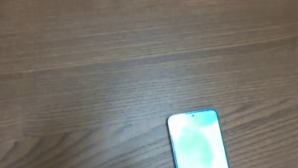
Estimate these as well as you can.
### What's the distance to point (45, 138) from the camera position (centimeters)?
34.4 centimeters

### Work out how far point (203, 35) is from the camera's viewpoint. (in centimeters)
41.4 centimeters

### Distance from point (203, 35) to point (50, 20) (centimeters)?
22.7 centimeters

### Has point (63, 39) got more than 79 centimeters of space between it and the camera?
no

